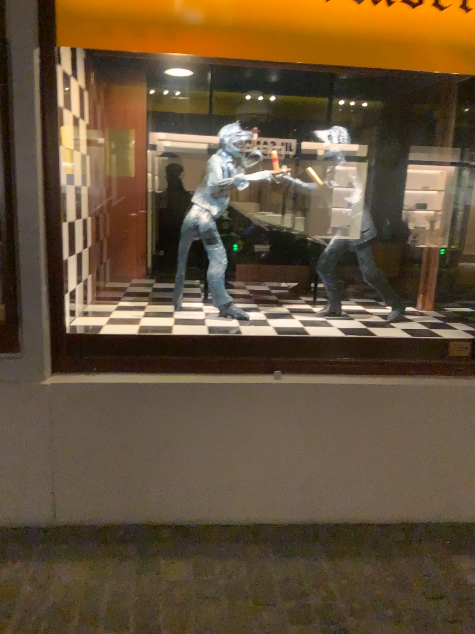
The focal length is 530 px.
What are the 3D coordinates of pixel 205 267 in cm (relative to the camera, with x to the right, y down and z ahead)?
(-15, -21, 255)

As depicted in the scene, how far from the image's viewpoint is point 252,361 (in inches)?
89.6

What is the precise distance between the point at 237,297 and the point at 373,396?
1.31m

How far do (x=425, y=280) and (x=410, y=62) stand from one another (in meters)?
1.26

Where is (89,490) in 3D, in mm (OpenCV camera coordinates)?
(-613, 749, 2189)

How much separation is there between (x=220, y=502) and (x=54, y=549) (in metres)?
0.68

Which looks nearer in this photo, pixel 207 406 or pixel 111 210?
pixel 207 406

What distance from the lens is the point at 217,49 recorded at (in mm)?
1981

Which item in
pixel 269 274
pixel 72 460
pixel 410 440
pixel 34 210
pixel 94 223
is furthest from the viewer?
pixel 269 274

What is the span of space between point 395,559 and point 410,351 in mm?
859

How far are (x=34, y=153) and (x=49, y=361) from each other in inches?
31.5

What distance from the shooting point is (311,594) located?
1.89m

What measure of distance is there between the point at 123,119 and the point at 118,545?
6.99 ft

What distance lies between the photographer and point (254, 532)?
2223 mm

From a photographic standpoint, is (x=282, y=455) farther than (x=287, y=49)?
Yes

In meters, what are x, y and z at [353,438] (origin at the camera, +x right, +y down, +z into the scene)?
(0.51, 0.55, 2.27)

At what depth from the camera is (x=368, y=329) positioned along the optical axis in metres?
2.40

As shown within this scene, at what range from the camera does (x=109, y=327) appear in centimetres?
225

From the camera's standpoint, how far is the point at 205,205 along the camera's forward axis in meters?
2.14

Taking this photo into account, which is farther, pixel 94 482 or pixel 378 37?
pixel 94 482

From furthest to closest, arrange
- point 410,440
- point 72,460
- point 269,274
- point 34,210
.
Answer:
point 269,274 → point 410,440 → point 72,460 → point 34,210

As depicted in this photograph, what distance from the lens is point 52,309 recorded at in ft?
6.84

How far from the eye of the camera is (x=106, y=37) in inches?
76.5
